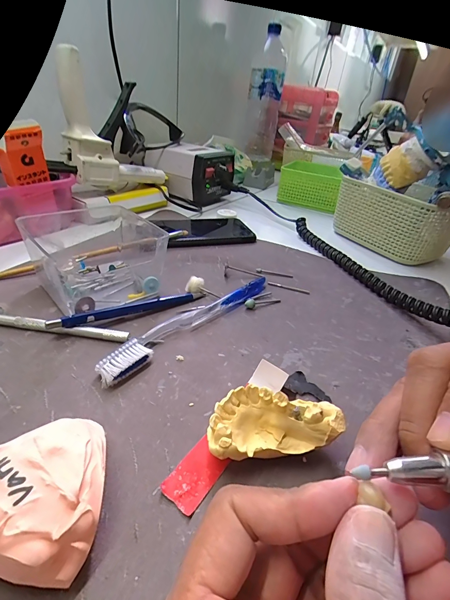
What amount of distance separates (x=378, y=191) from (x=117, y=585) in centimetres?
45.8

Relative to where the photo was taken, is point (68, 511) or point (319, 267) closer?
point (68, 511)

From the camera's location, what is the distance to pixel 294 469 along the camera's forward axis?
16.8cm

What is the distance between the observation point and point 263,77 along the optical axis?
29.19 inches

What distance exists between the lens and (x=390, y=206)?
1.330 feet

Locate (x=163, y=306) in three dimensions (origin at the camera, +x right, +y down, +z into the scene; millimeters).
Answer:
(-55, 6, 276)

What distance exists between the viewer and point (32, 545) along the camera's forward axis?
11.1 cm

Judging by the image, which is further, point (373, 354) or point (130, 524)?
point (373, 354)

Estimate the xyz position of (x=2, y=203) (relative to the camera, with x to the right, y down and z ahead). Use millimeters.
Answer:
(-253, -110, 354)

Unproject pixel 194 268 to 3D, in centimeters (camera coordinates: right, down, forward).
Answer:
(-3.4, -3.5, 35.3)

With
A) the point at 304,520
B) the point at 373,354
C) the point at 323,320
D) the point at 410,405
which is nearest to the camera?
the point at 304,520

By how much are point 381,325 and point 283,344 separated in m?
0.107

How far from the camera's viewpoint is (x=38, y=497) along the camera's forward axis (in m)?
0.120

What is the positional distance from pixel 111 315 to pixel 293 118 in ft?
3.196

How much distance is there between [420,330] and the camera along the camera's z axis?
0.294 meters

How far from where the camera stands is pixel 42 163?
0.347 meters

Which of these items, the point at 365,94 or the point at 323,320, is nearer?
the point at 323,320

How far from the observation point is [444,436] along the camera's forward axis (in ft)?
0.332

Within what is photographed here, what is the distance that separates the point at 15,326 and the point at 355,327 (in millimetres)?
283

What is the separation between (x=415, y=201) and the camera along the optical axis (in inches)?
14.80

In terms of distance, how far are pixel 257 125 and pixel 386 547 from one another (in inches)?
35.24

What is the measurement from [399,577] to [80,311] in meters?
0.234

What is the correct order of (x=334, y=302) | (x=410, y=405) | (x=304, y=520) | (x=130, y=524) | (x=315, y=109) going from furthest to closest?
(x=315, y=109), (x=334, y=302), (x=130, y=524), (x=410, y=405), (x=304, y=520)
